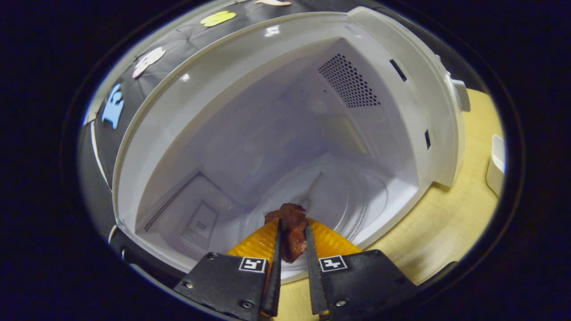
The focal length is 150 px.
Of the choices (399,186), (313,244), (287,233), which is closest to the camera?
(313,244)

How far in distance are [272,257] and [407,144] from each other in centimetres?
16.4

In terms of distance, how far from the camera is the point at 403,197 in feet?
0.423

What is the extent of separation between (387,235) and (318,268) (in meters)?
0.143

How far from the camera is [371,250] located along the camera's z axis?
2.57 inches

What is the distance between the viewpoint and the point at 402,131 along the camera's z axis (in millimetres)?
101

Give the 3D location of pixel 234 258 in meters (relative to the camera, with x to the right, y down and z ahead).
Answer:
(-0.032, 0.065, 0.066)

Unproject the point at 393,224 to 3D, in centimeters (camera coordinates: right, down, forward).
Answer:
(13.7, 8.7, 13.2)

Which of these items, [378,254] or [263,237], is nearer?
[378,254]

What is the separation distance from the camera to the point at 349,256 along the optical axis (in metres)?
0.067

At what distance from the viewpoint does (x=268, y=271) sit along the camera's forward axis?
0.061 metres

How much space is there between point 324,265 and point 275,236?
0.056 meters

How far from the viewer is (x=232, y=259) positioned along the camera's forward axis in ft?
0.212

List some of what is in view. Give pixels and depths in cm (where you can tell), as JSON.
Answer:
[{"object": "food", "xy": [290, 227], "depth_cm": 12.4}, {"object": "glass turntable", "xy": [348, 195]}]

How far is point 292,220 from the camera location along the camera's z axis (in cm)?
13.0

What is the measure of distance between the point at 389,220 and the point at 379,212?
0.019 m

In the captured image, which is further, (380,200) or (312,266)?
(380,200)

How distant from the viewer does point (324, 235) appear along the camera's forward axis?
0.349ft
